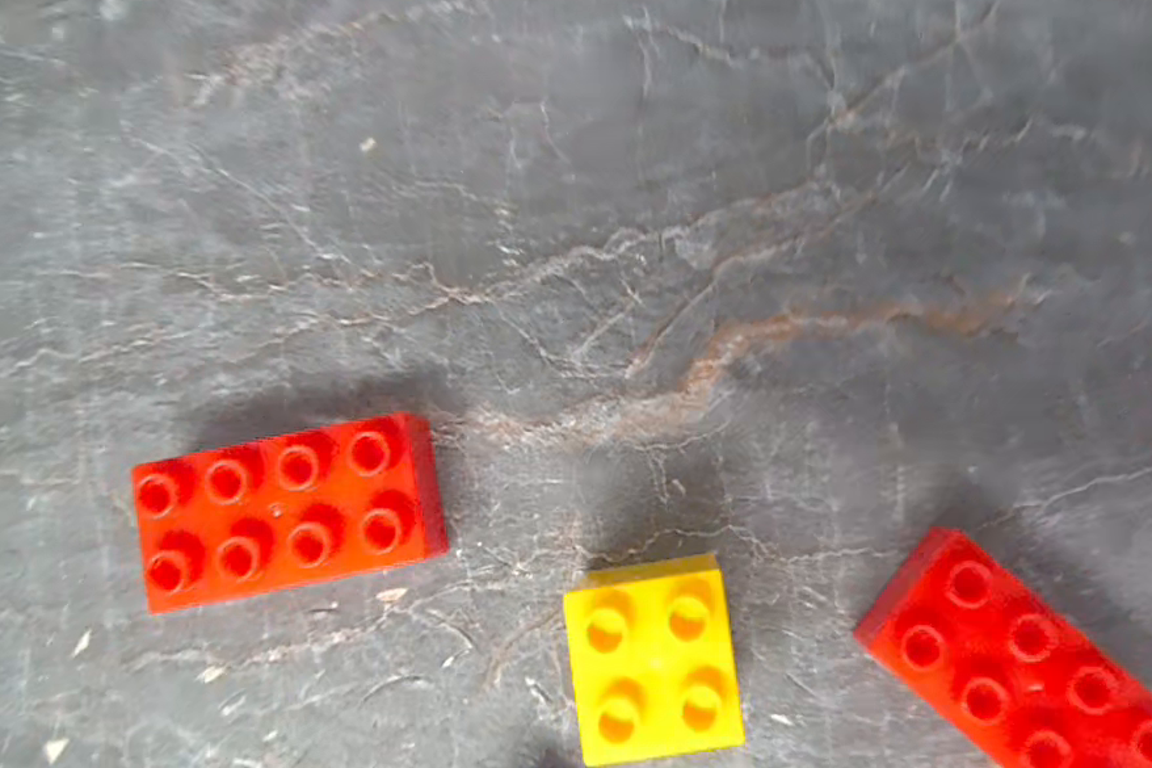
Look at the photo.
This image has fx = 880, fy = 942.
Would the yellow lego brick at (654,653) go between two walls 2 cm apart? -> no
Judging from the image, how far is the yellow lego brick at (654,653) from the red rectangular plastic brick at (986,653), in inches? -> about 2.9 in
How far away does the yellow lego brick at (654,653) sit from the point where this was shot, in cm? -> about 17.4 cm
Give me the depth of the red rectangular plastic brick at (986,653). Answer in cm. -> about 19.1 cm
